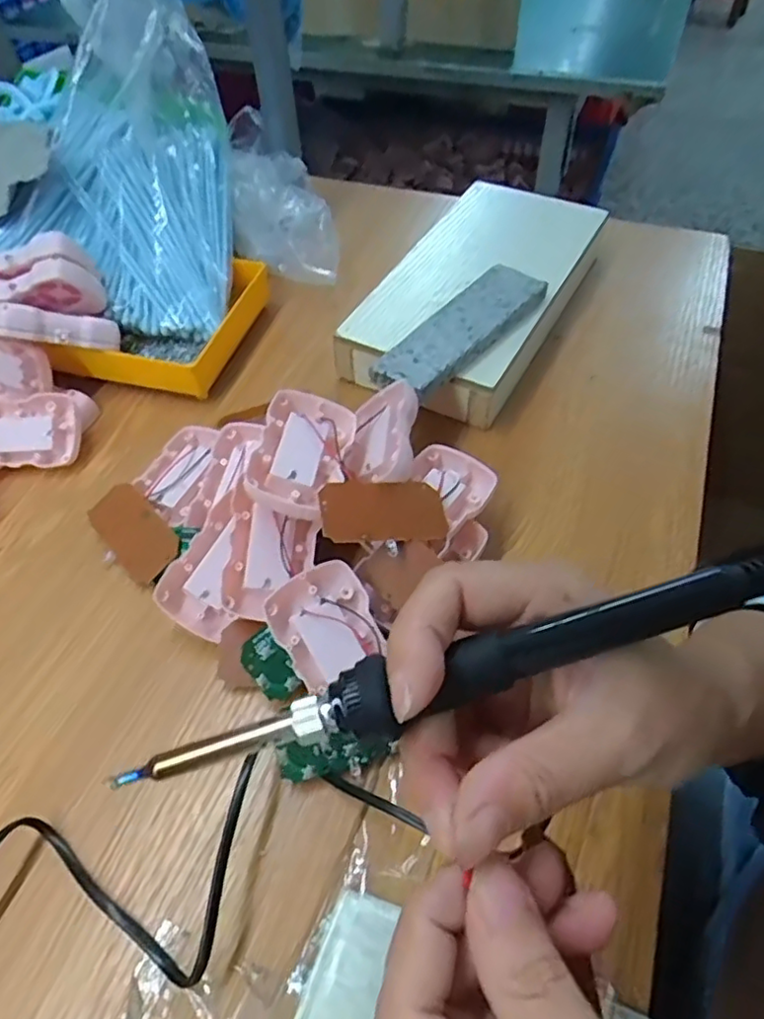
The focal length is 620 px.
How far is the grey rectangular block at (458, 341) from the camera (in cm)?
45.3
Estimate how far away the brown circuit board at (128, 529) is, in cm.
40.0
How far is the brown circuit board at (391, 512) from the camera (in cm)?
36.0
